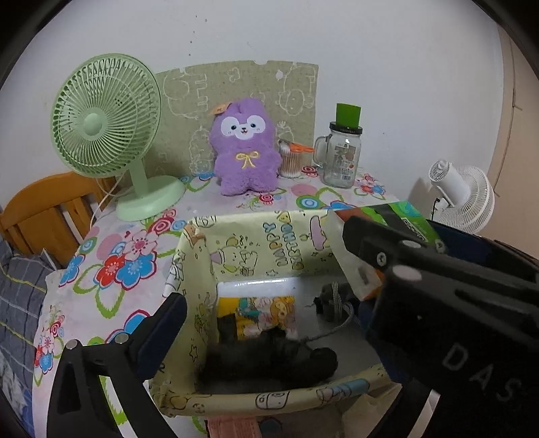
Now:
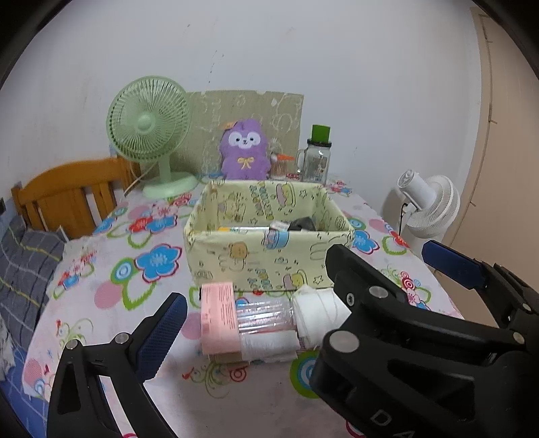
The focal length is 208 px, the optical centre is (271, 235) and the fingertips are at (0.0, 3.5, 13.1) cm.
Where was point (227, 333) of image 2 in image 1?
out of view
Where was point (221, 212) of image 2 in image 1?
[217, 264]
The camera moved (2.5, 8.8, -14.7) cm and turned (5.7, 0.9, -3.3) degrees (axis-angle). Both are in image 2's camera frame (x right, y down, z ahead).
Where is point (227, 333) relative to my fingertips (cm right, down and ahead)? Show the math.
In image 1: out of view, so can't triangulate
Estimated depth ≈ 18.7 cm
Right of the camera ≈ -4.3 cm
Down from the camera ≈ 9.7 cm
Offset = (right, down, depth) - fingertips = (-4.3, 9.7, 18.7) - (0.0, 3.5, 13.1) = (-4.3, 6.2, 5.6) cm
Between the fingers? no
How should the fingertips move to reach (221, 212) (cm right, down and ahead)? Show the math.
In image 1: (217, 264)
Lens distortion: small
Without the rotation = (217, 264) rotated by (-5.7, -0.9, 3.3) degrees = (210, 282)
Parallax in y = 282 - 212 = 70 px
Pixels from centre = 282 - 235 = 47 px
Depth = (focal length × move down - pixels from centre × move ahead) / parallax = (208 × 8.8 - 47 × (-14.7)) / 70 = (1830.4 - (-690.9)) / 70 = 2521.3 / 70 = 36.0 cm
Right of the camera ≈ -8.9 cm
Down from the camera ≈ -4.1 cm
Offset = (right, down, depth) - fingertips = (-8.9, -4.1, 36.0) - (0.0, 3.5, 13.1) = (-8.9, -7.6, 22.9) cm
Between the fingers? no
